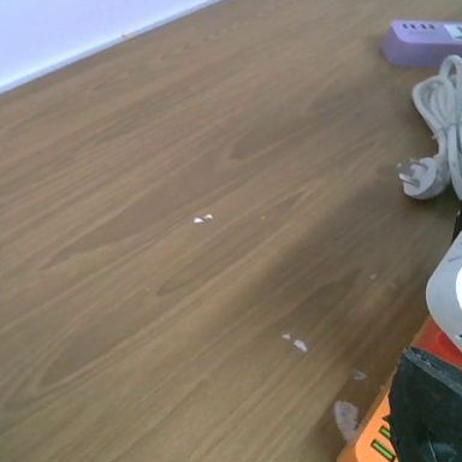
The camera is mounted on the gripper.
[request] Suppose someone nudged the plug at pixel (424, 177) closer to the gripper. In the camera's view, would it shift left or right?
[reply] Left.
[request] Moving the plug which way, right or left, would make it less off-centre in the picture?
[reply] Left.
